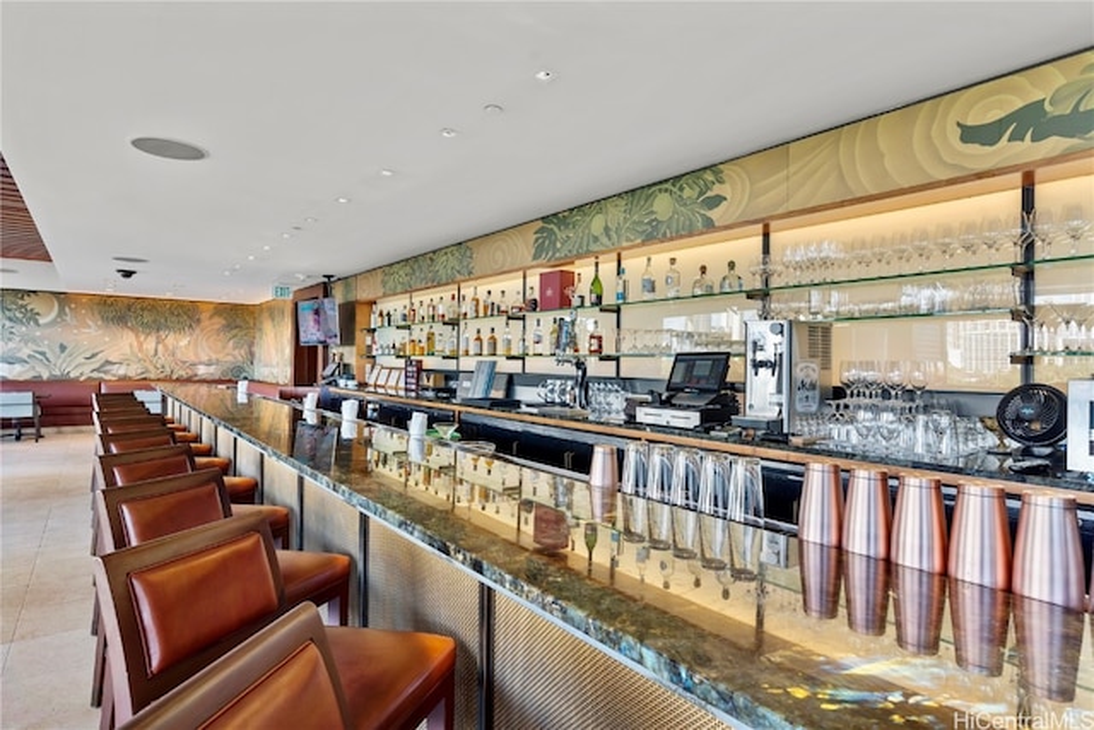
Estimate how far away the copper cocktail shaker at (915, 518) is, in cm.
109.5
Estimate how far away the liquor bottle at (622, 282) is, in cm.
551.6
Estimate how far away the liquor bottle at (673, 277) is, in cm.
501.2
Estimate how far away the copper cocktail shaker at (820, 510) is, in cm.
126.1
